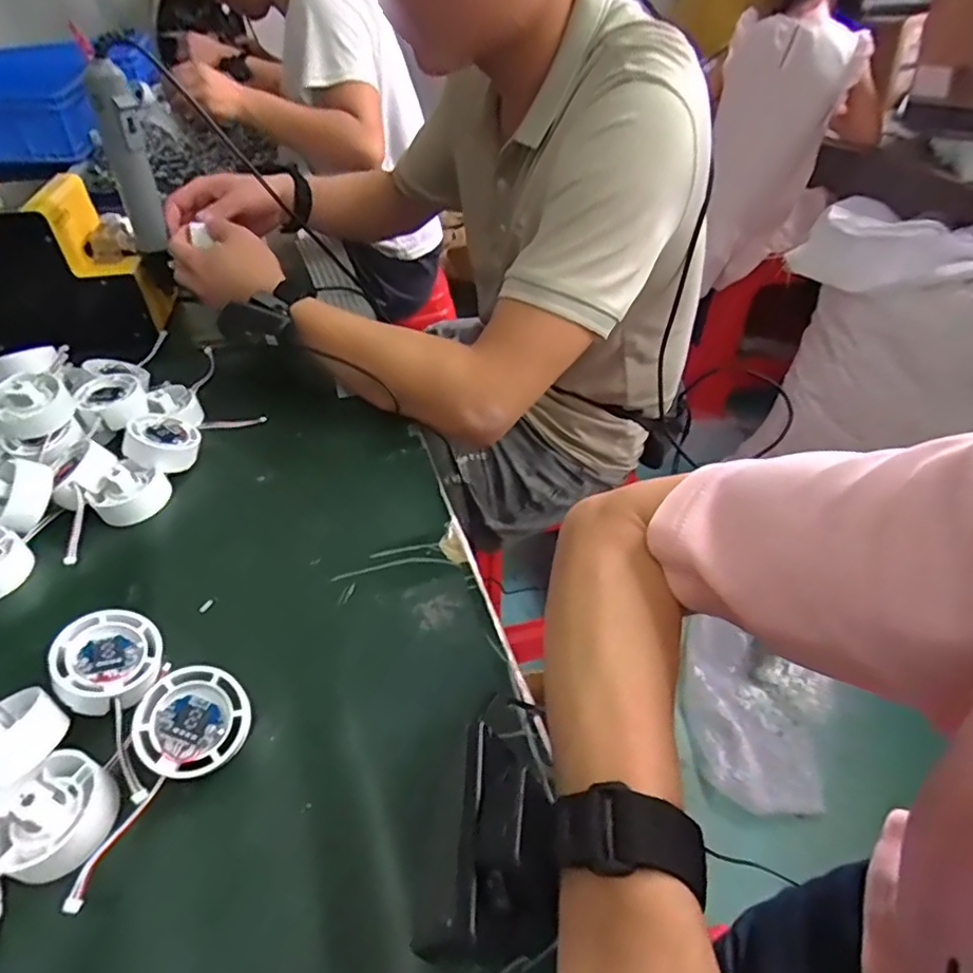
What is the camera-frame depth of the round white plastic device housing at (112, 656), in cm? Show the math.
Opposite edges: (46, 663), (162, 663)
Actual size across the line of sight ≈ 6.8 cm
Size in pixels = 162 − 46 = 116 px
Focal length ≈ 600 px
Distance from the camera = focal length × actual size / size in pixels = 600 × 6.8 / 116 = 35.2 cm
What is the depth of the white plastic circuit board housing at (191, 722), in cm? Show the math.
Opposite edges: (131, 723), (252, 722)
Actual size across the line of sight ≈ 6.6 cm
Size in pixels = √((252 − 131)² + (723 − 722)²) = 121 px
Distance from the camera = focal length × actual size / size in pixels = 600 × 6.6 / 121 = 32.7 cm
